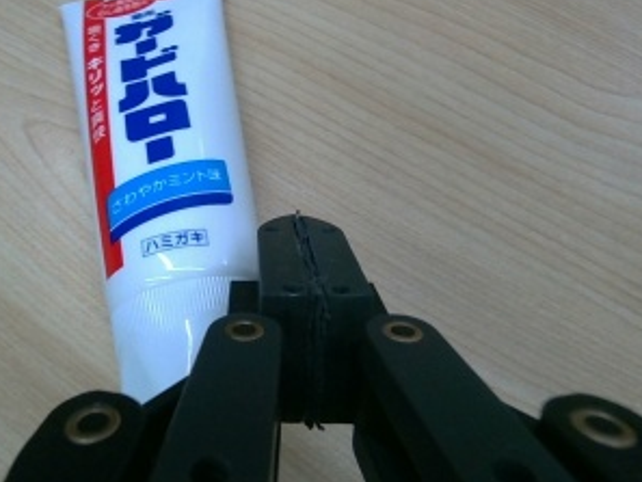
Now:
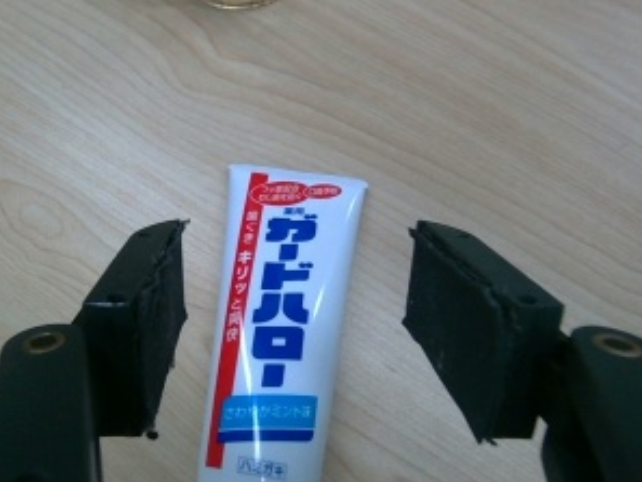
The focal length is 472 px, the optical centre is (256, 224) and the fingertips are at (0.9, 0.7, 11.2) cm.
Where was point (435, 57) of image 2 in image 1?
out of view
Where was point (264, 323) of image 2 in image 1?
[134, 108]
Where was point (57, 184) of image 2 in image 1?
out of view
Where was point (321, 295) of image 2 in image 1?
[196, 66]
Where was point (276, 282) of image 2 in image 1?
[139, 72]
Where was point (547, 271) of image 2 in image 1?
[499, 90]
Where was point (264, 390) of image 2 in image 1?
[153, 165]
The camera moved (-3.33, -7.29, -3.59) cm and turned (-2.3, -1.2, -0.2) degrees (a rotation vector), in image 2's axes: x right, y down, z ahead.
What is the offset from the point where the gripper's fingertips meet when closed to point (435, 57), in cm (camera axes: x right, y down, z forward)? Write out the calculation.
Same point in image 1: out of view, so can't triangulate
Depth by eye ≈ 23.7 cm
Right of the camera ≈ 9.1 cm
Down from the camera ≈ -8.5 cm
From the fingertips = (right, down, depth) - fingertips = (9.1, -8.5, 23.7) - (0.9, 0.7, 11.2) = (8.2, -9.2, 12.5) cm
Would closing now pinch that exact spot? no
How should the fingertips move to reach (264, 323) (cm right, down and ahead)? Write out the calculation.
Same point in image 1: (134, 108)
Lens distortion: small
Without the rotation = (134, 108) rotated by (2.3, 1.2, 0.2) degrees = (144, 88)
Parallax in y = 88 - 323 = -235 px
Pixels from centre = 88 - 224 = -136 px
Depth = (focal length × move down - pixels from centre × move ahead) / parallax = (472 × (-7.29) - (-136) × (-3.59)) / (-235) = (-3440.88 - 488.24) / (-235) = -3929.12 / (-235) = 16.7 cm
Right of the camera = (x - centre x) × depth / focal length = (264 - 256) × 16.7 / 472 = 0.3 cm
Down from the camera = (y - centre y) × depth / focal length = (323 - 224) × 16.7 / 472 = 3.5 cm
From the fingertips = (right, down, depth) - fingertips = (0.3, 3.5, 16.7) - (0.9, 0.7, 11.2) = (-0.6, 2.8, 5.5) cm
Would closing now pinch that exact spot? no
